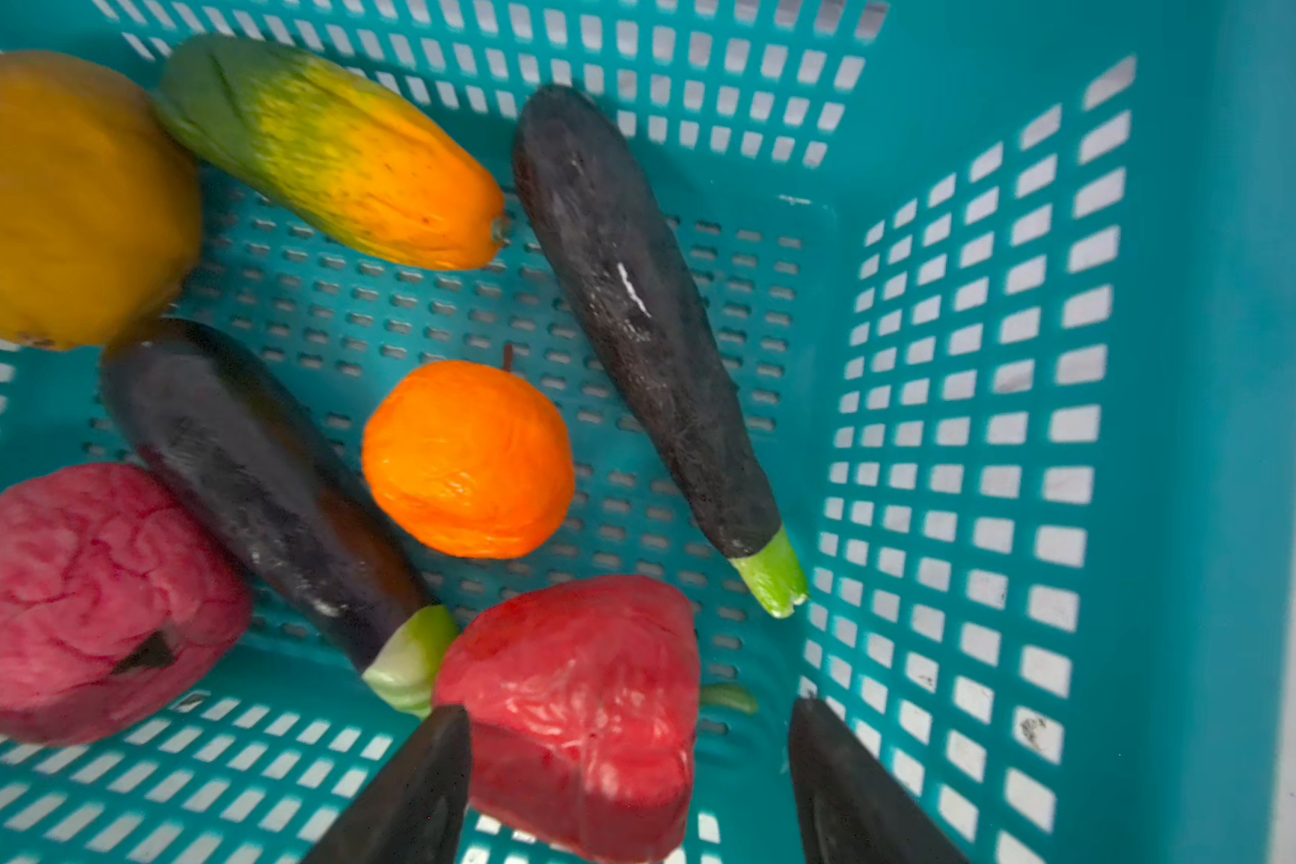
Hooking the dark eggplant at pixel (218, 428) and towing it rightward across the picture would take it which way, toward the centre or away from the centre? -> Toward the centre
Sorting the dark eggplant and the orange at pixel (464, 444) by pixel x in descending order, which comes first, the dark eggplant or the orange at pixel (464, 444)? -> The orange
Would a person facing the camera need to reach to their right to get the teal basket at pixel (991, 205)? -> No
